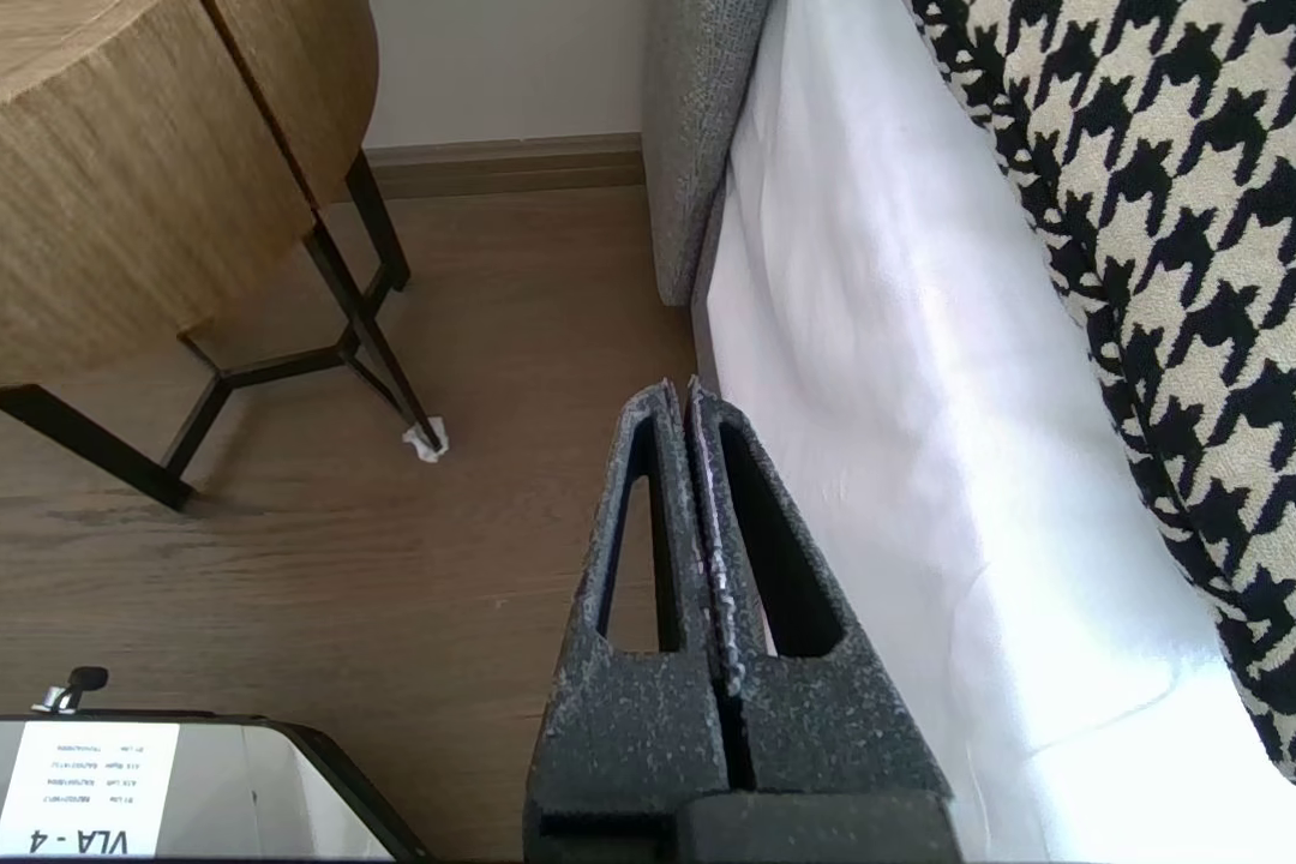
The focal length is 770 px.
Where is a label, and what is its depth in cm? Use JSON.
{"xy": [84, 805], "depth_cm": 48.6}
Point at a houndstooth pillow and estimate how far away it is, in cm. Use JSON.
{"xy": [1167, 109], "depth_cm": 19.3}
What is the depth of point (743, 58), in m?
0.47
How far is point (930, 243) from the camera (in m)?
0.28
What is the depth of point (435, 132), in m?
1.00
